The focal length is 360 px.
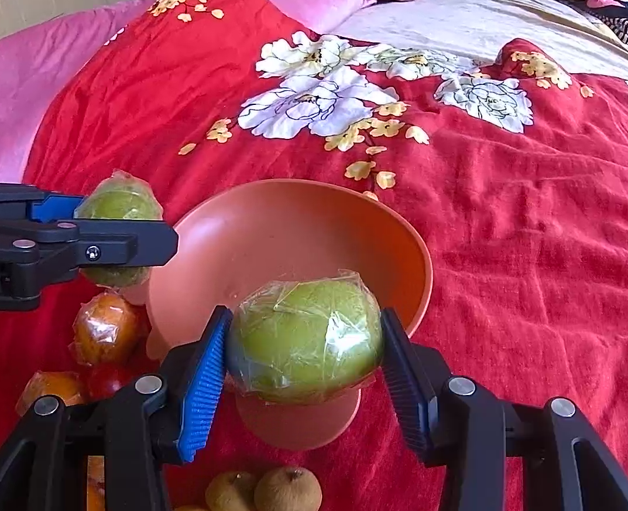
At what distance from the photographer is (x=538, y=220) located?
19.2 cm

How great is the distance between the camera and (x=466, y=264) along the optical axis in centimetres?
18.6

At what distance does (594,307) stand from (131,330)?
9.71 inches

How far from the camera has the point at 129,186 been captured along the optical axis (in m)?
0.142

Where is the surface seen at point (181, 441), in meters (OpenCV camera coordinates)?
(-0.028, 0.040, 0.065)

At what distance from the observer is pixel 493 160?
23.3 cm

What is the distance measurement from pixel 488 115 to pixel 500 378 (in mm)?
238

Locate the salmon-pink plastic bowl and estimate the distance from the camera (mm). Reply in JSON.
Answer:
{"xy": [308, 227], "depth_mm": 213}

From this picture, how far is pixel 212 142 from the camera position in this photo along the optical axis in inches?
11.55

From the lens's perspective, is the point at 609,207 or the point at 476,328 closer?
the point at 476,328

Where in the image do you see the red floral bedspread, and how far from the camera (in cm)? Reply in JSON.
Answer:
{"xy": [571, 222], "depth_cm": 18.7}

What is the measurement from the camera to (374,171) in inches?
9.35

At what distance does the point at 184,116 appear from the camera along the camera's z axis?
1.191 ft

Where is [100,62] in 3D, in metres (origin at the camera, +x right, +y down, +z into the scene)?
(-0.249, -0.220, 0.320)

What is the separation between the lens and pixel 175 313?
0.175 m

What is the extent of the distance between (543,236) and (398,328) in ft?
0.447

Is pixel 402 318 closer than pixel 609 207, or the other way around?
pixel 402 318

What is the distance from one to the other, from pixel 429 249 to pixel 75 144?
368 mm
